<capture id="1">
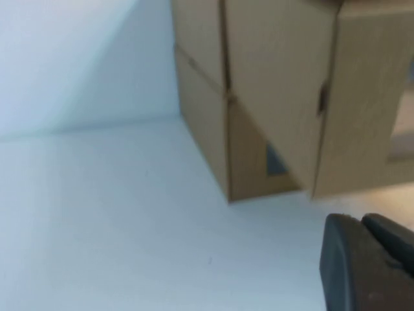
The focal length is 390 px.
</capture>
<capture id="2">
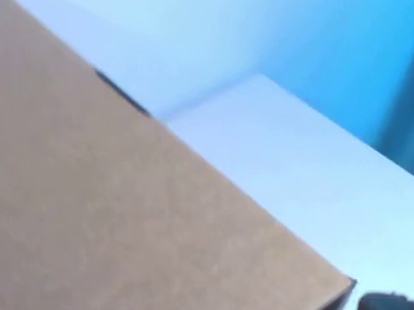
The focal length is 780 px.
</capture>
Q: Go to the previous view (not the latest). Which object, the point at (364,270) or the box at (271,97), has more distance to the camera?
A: The box at (271,97).
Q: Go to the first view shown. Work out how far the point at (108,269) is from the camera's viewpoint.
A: About 38.5 centimeters from the camera.
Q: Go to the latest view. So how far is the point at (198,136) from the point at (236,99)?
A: Straight line: 7.7 centimeters.
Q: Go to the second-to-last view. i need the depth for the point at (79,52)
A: 60.1 centimeters or so.
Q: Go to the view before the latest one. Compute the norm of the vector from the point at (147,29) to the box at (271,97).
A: Somewhere around 38.4 centimeters.
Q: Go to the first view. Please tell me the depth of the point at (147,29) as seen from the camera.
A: The depth is 60.5 centimeters.
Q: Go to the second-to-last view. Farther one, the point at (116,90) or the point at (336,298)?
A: The point at (116,90) is more distant.
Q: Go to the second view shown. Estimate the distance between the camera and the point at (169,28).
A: Approximately 69.5 centimeters.
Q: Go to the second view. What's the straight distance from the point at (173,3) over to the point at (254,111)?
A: Straight line: 18.9 centimeters.
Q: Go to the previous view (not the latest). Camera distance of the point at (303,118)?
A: Estimated at 23.4 centimeters.
